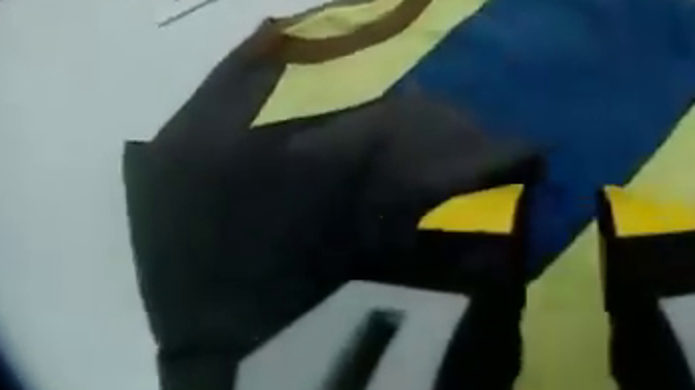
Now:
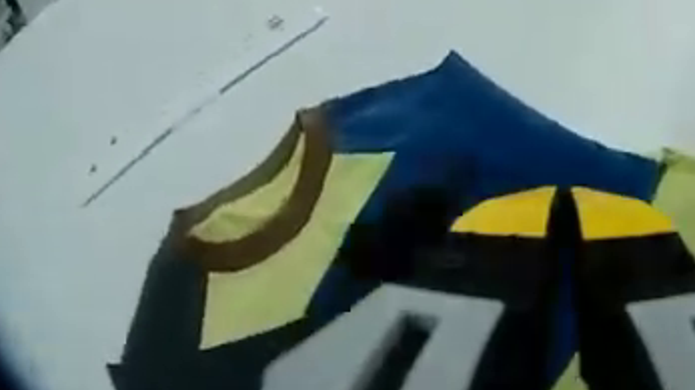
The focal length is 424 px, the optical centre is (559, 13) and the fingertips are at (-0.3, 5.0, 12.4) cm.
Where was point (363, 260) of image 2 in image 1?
[450, 61]
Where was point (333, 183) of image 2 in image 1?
[438, 2]
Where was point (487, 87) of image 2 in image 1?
out of view
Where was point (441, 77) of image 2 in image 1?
out of view
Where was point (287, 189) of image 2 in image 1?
[392, 4]
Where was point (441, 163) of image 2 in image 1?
out of view
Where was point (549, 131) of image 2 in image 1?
out of view
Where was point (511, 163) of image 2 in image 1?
[609, 2]
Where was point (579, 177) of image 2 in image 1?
[670, 22]
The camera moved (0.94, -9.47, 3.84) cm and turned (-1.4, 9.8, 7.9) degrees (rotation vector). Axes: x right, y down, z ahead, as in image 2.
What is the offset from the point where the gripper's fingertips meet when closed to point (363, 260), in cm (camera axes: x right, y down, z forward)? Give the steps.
Same point in image 1: (450, 61)
Lens distortion: too large to triangulate
Depth by eye ~ 16.6 cm
Right of the camera ~ -9.6 cm
Down from the camera ~ 12.2 cm
From the fingertips = (right, down, depth) - fingertips = (-9.6, 12.2, 16.6) - (-0.3, 5.0, 12.4) = (-9.3, 7.2, 4.2) cm
Would the fingertips close on that exact spot? no
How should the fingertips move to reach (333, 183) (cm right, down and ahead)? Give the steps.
Same point in image 1: (438, 2)
Lens distortion: too large to triangulate
Depth by eye ~ 20.0 cm
Right of the camera ~ -12.7 cm
Down from the camera ~ 9.6 cm
From the fingertips = (right, down, depth) - fingertips = (-12.7, 9.6, 20.0) - (-0.3, 5.0, 12.4) = (-12.4, 4.6, 7.6) cm
Would the fingertips close on that exact spot? no
